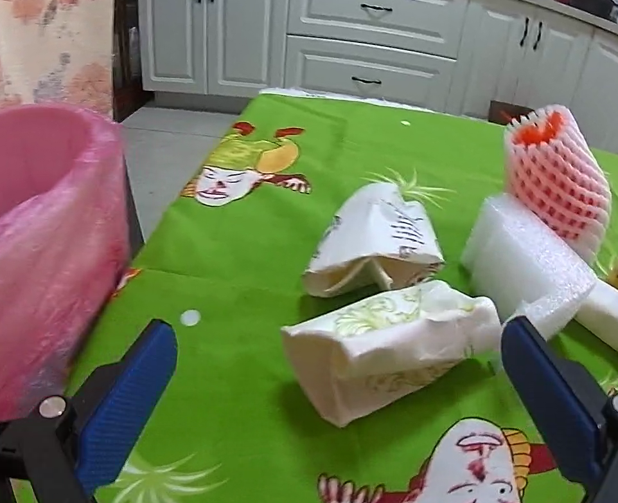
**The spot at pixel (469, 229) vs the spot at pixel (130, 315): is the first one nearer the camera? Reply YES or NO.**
NO

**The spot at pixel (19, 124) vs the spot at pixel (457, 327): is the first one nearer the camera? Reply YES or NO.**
NO

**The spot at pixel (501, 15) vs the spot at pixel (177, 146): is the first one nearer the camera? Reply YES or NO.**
YES

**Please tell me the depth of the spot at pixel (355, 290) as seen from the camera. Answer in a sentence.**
The spot at pixel (355, 290) is at a depth of 0.232 m.

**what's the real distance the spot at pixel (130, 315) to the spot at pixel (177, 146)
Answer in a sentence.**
The vector from the spot at pixel (130, 315) to the spot at pixel (177, 146) has a length of 1.537 m.

